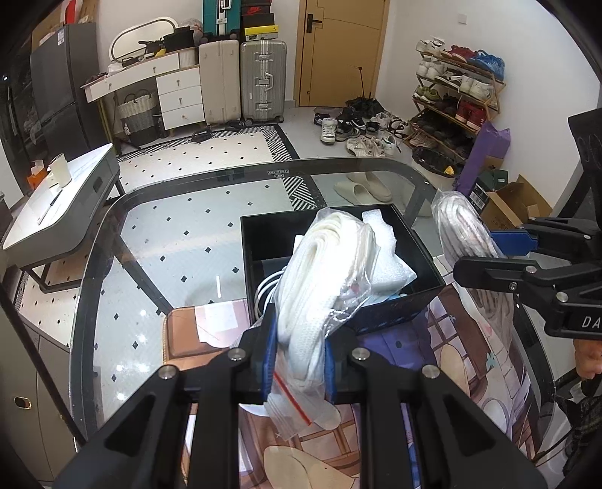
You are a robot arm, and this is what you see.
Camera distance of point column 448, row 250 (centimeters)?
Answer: 11.7 cm
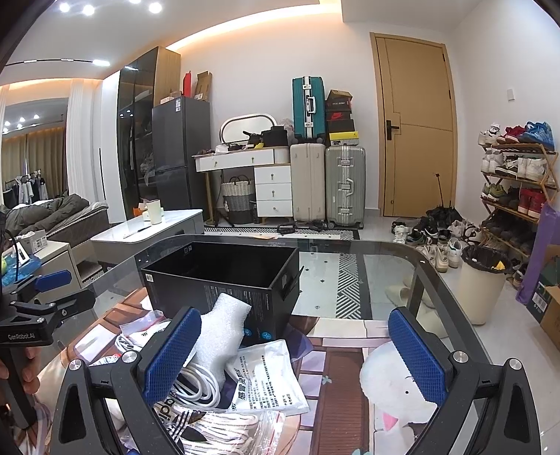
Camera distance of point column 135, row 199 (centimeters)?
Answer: 257.8 cm
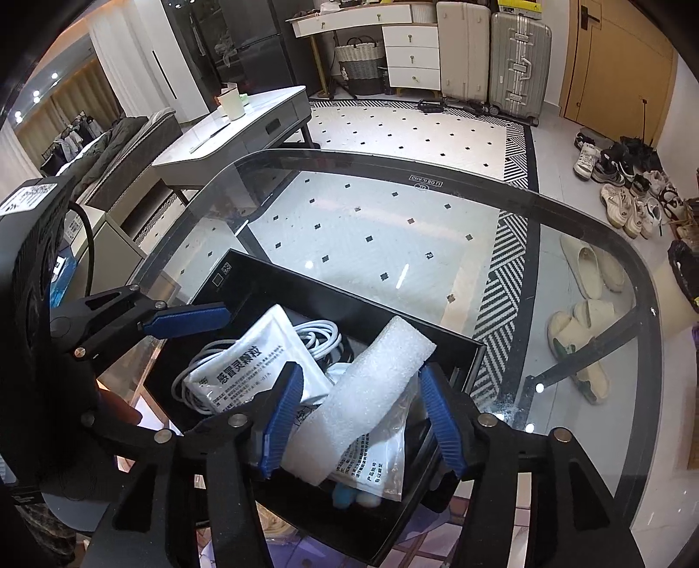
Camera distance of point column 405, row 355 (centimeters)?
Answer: 12.2 cm
